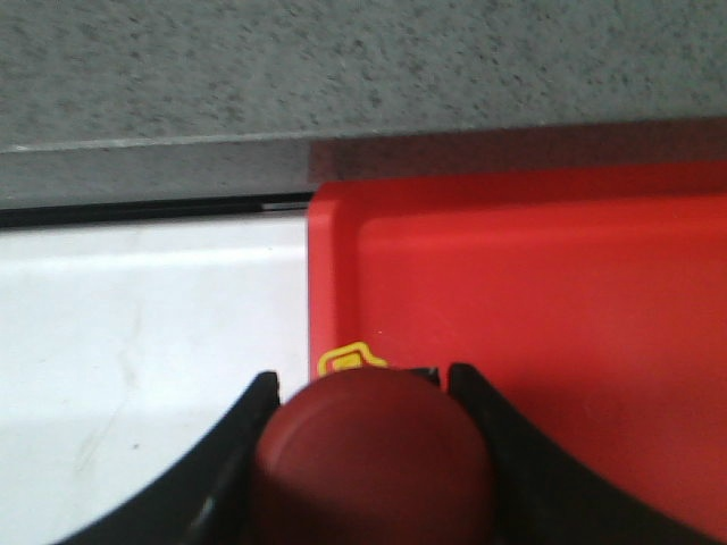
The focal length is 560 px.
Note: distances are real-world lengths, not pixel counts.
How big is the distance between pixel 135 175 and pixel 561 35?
0.191m

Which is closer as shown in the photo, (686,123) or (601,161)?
(686,123)

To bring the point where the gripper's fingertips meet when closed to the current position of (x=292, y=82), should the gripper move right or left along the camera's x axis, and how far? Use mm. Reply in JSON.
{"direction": "left", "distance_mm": 31}

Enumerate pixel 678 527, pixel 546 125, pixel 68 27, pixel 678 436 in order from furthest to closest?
pixel 678 436 > pixel 68 27 > pixel 546 125 > pixel 678 527

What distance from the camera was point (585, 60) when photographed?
0.231m

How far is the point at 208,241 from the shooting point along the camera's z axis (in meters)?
0.309

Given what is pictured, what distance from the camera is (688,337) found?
283 mm

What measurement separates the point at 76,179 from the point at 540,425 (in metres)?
0.242

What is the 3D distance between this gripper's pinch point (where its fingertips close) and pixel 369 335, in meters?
0.171

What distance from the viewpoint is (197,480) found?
0.249 feet

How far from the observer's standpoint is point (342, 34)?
0.783 ft

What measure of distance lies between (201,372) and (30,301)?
0.103 metres

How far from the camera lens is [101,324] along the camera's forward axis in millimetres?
295

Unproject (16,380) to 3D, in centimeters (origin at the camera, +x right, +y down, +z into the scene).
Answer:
(-17.4, 6.1, 28.5)

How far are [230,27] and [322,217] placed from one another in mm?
95

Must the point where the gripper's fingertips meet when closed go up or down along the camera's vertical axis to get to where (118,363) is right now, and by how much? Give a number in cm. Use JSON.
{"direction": "down", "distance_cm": 2.1}

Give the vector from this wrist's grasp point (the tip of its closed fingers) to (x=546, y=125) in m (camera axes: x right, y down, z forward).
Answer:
(0.071, -0.085, 0.105)

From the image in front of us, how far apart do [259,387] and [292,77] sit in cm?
16.0

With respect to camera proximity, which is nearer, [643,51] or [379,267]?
[643,51]

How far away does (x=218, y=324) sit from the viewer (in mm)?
293

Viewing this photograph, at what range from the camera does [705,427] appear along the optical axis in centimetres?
26.7

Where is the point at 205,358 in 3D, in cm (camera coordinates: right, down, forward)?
(-7.9, 5.1, 28.7)

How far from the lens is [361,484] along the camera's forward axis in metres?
0.082

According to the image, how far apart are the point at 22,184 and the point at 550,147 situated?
0.755ft

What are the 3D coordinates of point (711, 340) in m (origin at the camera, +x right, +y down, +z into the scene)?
(0.176, 0.040, 0.282)

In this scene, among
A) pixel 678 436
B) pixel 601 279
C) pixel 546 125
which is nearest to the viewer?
pixel 546 125
